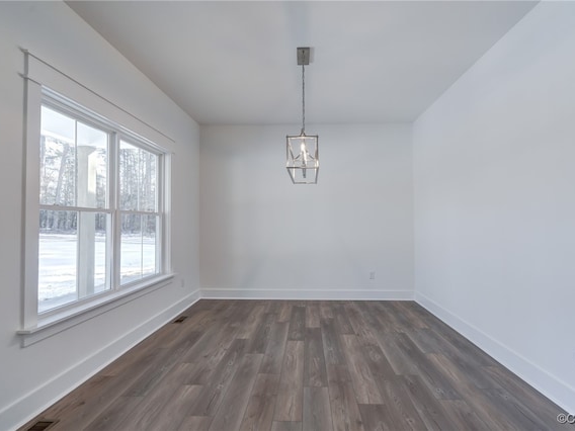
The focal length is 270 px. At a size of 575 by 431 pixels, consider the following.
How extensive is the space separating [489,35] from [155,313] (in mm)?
4306

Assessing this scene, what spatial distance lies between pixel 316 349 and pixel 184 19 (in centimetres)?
308

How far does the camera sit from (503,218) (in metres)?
2.28

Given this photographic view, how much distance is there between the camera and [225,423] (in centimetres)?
166

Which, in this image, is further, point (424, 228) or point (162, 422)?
point (424, 228)

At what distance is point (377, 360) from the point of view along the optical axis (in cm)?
236

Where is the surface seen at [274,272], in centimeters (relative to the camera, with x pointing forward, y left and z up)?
(435, 20, -93)

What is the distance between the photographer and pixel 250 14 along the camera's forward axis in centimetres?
206

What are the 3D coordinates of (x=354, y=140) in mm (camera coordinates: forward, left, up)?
(4327, -1104, 1227)

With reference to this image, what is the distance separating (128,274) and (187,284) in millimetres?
1218

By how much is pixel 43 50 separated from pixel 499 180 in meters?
3.66

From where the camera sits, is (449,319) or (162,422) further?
(449,319)

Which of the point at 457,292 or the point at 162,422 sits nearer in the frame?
the point at 162,422

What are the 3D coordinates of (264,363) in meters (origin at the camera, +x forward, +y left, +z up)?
(2.35, 0.19, -1.30)

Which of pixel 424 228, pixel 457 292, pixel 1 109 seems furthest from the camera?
pixel 424 228

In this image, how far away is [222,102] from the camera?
11.9ft

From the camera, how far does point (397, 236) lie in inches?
167

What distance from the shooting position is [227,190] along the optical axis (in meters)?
4.46

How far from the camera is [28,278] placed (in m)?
1.76

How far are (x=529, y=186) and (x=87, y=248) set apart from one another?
362 cm

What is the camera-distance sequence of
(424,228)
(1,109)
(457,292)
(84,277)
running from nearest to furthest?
(1,109)
(84,277)
(457,292)
(424,228)

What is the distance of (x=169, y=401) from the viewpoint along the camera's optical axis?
1.89 meters

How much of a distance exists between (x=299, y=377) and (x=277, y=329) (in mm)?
1013
